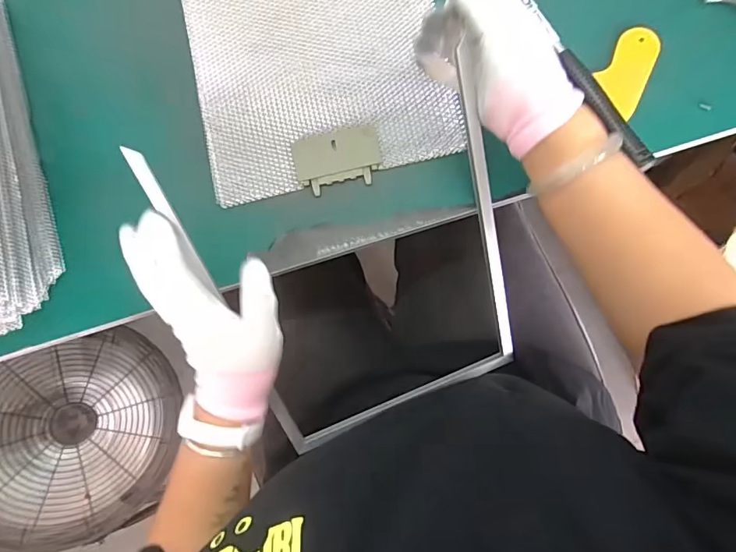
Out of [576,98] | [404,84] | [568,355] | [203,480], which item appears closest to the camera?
[576,98]

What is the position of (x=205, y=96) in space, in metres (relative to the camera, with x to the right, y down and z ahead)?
(-0.164, -0.182, 0.465)

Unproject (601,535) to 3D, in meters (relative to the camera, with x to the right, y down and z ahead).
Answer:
(0.115, 0.128, 0.227)

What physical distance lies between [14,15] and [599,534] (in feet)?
2.35

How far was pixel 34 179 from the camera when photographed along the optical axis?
0.48 metres

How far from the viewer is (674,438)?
269 millimetres

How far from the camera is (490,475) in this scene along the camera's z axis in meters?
0.28

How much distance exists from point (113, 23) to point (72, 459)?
81.0cm

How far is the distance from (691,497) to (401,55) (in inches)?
16.55

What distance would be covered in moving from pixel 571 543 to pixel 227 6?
537 millimetres

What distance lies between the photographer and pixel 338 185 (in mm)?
455

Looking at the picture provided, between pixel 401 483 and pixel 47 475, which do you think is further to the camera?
pixel 47 475

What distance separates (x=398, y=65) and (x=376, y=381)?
1.144 ft

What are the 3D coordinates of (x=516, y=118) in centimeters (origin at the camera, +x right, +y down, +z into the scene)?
(11.5, -12.2, 35.6)

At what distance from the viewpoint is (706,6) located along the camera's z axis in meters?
0.44

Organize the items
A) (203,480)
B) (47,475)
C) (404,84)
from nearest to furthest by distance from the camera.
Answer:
(203,480)
(404,84)
(47,475)

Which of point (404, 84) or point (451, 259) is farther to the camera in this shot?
point (451, 259)

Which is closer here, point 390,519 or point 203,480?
point 390,519

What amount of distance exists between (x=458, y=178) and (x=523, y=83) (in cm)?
11.9

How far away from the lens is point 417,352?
574mm

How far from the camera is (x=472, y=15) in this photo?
342 millimetres

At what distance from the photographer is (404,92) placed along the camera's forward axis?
1.490 feet

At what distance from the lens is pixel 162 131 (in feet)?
1.66
